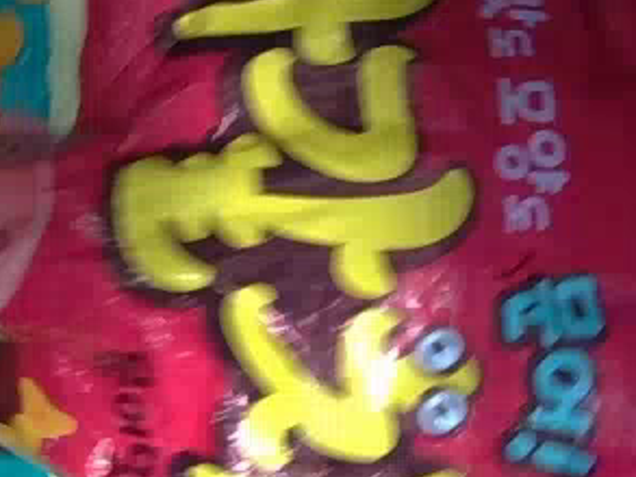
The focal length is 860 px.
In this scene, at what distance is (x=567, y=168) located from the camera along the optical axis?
0.451 feet

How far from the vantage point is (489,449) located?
5.22 inches

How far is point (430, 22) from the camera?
5.52 inches

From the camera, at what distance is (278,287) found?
0.13 meters

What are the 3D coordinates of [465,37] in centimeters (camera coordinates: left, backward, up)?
(-2.4, -14.0, 3.2)

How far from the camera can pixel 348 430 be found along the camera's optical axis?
0.429 ft

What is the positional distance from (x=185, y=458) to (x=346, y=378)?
2.8cm

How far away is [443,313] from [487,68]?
0.04m

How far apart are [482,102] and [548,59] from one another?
1.4 centimetres

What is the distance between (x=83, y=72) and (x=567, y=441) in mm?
100

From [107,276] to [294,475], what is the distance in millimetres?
42

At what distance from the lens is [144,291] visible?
0.428ft

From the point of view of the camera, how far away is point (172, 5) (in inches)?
5.72

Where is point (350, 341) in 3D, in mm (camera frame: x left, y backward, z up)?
(-5, -130, -16)

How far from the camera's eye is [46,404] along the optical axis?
13.5cm

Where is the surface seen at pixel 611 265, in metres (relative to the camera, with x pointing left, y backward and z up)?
(-0.045, -0.137, -0.004)

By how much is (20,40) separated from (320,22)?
0.181ft

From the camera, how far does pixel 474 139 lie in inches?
5.33
